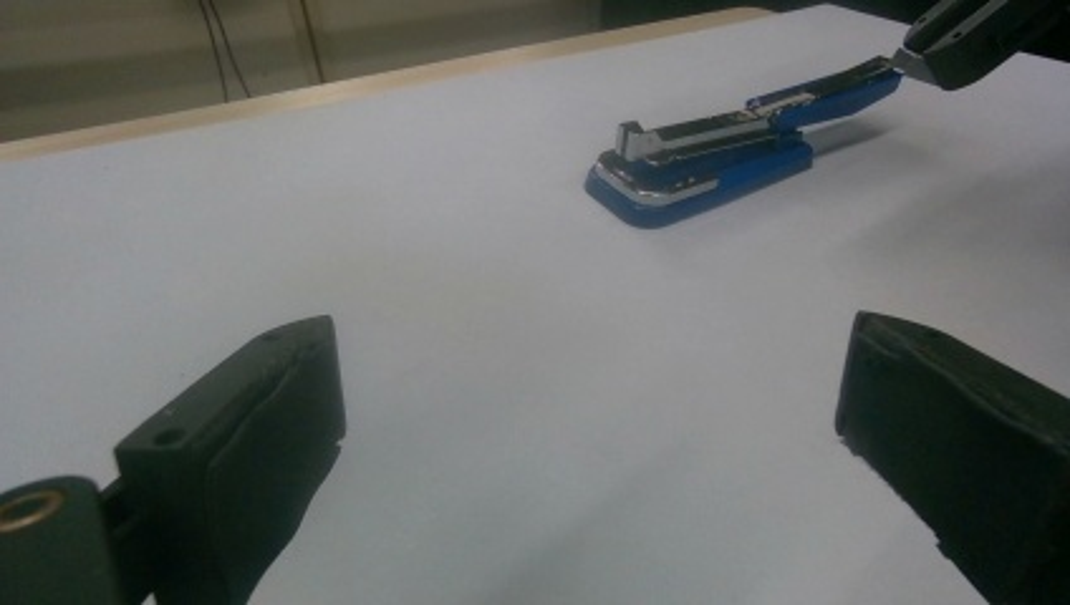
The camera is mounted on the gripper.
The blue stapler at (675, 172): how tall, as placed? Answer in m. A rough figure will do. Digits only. 0.04
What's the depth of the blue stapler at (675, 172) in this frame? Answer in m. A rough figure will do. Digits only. 0.28
